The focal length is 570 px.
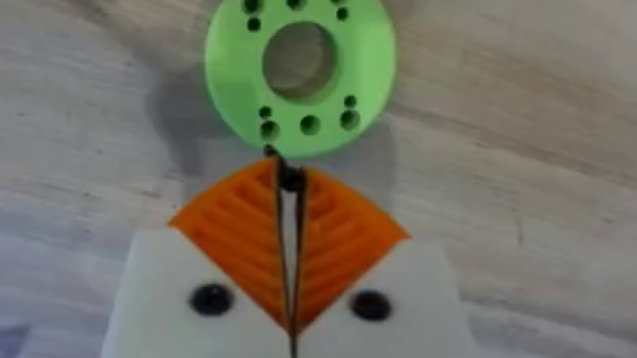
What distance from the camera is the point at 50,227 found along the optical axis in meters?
0.276

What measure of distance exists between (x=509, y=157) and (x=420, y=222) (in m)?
0.059

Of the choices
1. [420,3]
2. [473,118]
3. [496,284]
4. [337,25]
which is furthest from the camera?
[496,284]

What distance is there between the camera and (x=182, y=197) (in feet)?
0.935

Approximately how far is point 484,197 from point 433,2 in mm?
111

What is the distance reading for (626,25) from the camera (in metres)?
0.302

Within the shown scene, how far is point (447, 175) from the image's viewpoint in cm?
31.1

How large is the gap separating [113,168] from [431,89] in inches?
6.46

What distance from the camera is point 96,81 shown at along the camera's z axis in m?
0.257

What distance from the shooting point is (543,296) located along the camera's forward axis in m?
0.350

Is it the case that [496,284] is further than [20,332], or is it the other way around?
[496,284]

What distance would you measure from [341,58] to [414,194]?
0.091m

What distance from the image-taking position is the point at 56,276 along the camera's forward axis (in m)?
0.286

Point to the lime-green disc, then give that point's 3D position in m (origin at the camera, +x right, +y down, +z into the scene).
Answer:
[301,59], at (-0.008, -0.058, 0.270)

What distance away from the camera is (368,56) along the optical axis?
0.259m

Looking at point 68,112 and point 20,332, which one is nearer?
point 68,112

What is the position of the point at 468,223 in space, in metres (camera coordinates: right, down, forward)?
(0.083, 0.025, 0.324)

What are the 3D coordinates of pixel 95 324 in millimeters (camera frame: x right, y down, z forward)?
(-119, 77, 299)

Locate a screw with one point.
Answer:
(293, 180)
